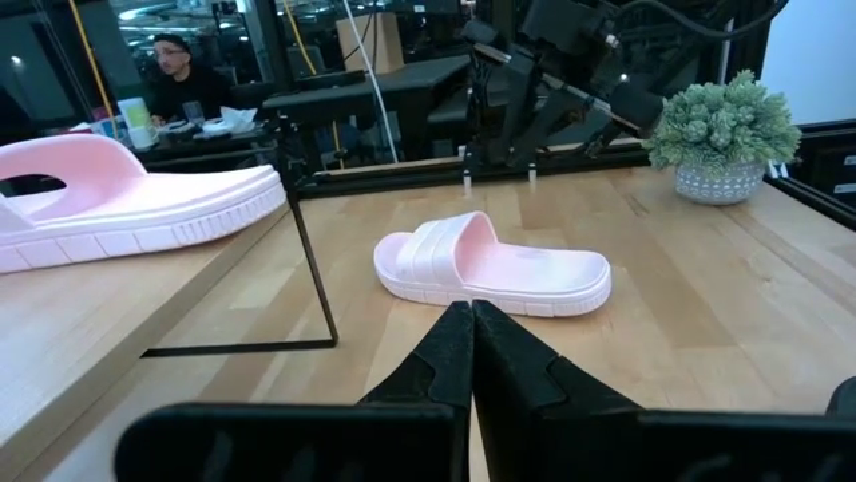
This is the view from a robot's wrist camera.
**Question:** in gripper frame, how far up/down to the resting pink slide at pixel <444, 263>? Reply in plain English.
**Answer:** The gripper's vertical error to the resting pink slide at pixel <444, 263>, expressed in its own frame, is 3.8 inches down.

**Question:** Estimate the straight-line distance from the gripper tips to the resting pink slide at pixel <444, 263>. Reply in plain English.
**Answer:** Straight-line range from the fingertips to the resting pink slide at pixel <444, 263>: 11.4 inches.

